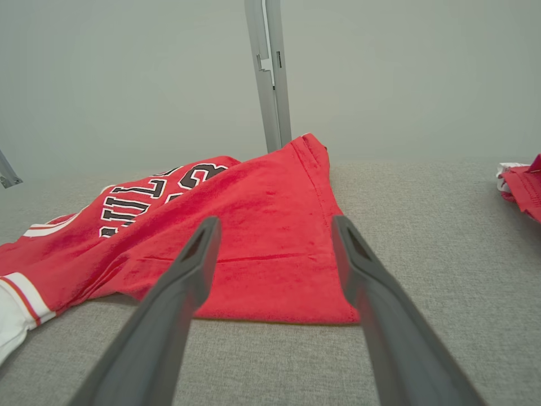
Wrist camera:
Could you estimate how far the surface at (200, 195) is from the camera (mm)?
roughly 292 mm

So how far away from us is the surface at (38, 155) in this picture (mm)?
roughly 923 mm

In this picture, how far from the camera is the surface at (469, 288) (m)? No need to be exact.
roughly 0.21 m

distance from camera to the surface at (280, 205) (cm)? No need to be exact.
roughly 29 cm

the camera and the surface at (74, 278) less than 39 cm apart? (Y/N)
Y

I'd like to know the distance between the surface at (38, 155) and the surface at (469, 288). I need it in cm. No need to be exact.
roughly 121 cm

